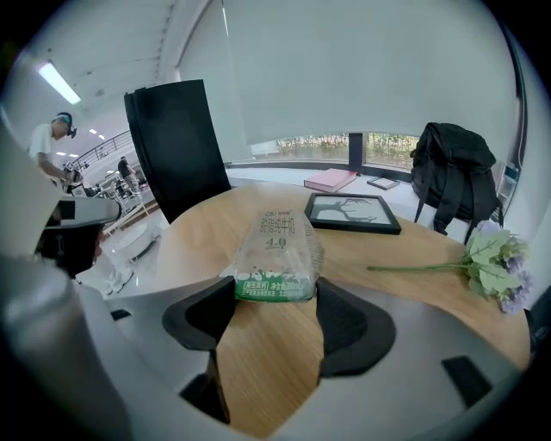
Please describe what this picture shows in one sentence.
A gripper with dark fingertips is positioned around a package with green printing on a round wooden table, which also holds a framed picture and artificial-looking purple flowers, with a black chair, a black backpack and a person in the background.
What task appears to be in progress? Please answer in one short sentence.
The gripper appears to be grasping a printed package on a wooden table.
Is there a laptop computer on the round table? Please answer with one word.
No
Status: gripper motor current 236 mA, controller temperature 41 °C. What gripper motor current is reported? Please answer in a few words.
236 mA
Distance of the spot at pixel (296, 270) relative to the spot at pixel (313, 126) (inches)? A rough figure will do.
The real-world distance between the spot at pixel (313, 126) and the spot at pixel (296, 270) is approximately 31 inches.
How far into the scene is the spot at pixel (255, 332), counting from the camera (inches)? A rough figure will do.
Along the camera's viewing axis, the spot at pixel (255, 332) is 5 inches out.
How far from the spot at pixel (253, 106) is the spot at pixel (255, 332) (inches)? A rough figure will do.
The 3D distance between the spot at pixel (255, 332) and the spot at pixel (253, 106) comes to 46 inches.
